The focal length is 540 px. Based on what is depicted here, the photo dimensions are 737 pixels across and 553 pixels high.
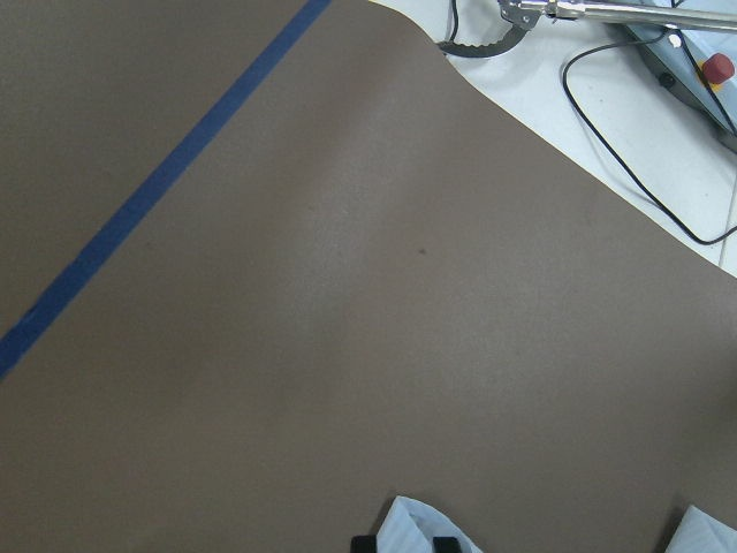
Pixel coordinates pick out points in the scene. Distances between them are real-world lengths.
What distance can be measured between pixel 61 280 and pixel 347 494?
14.5 centimetres

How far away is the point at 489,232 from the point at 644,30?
39.4 centimetres

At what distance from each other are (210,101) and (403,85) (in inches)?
4.33

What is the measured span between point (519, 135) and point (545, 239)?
0.223 ft

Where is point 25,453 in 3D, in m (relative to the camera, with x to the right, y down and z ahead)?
(-0.122, 0.062, 0.190)

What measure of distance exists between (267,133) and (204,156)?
0.112ft

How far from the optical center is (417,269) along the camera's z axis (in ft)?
0.890

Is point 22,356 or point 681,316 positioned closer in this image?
point 22,356

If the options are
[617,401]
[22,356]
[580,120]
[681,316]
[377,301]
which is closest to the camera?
[22,356]

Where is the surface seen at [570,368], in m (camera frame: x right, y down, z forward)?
(0.107, 0.047, 0.285)

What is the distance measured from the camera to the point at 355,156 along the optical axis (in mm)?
279

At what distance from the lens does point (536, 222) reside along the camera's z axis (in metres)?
0.309

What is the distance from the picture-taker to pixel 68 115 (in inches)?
9.18

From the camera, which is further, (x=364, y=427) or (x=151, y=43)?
(x=151, y=43)

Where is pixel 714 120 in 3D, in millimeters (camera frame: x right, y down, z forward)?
(359, -166, 554)

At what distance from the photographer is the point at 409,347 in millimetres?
256

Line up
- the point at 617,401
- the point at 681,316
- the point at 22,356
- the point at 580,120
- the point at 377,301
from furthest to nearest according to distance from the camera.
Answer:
the point at 580,120 > the point at 681,316 > the point at 617,401 > the point at 377,301 > the point at 22,356

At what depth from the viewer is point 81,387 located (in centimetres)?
20.3

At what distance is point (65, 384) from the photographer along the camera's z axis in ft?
0.660

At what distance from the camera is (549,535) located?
0.824ft

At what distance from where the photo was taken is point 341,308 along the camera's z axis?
0.250 m

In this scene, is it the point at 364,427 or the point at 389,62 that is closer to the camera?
the point at 364,427

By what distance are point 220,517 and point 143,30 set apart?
225mm
